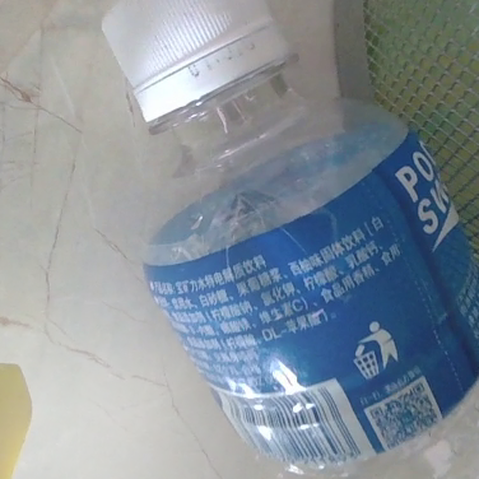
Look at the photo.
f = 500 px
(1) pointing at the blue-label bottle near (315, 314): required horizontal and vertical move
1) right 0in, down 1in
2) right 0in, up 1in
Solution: 2) right 0in, up 1in
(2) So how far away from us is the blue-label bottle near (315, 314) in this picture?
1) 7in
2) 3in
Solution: 2) 3in
